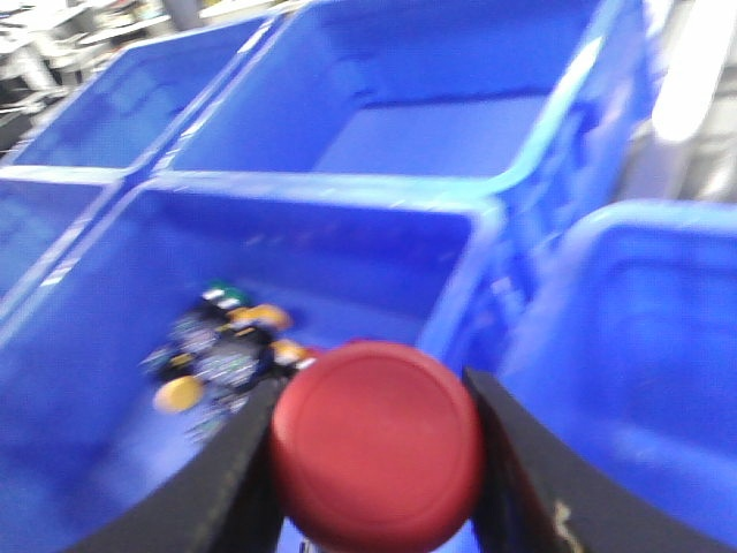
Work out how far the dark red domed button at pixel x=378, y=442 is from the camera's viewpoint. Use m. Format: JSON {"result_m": 0.094}
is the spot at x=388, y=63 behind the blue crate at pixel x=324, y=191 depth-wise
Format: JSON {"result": true}
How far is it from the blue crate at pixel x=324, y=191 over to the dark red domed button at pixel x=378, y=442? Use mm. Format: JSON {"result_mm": 358}
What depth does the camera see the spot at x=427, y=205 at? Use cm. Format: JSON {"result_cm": 37.7}
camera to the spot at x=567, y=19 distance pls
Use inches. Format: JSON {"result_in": 22.6}
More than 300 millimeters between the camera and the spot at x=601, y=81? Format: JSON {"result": true}
